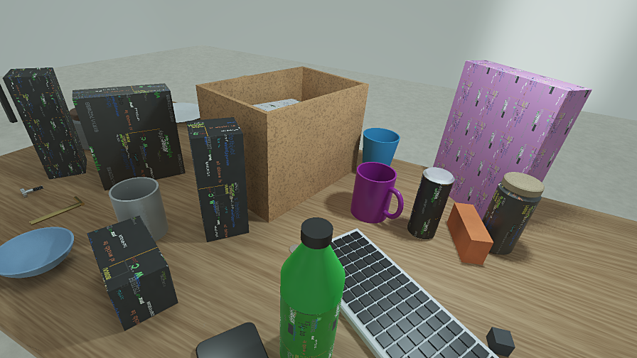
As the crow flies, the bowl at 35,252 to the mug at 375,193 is 57.0 cm.
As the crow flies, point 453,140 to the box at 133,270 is 64.4 cm.
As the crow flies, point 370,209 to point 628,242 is 53.4 cm.
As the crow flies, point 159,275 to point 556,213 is 79.9 cm.
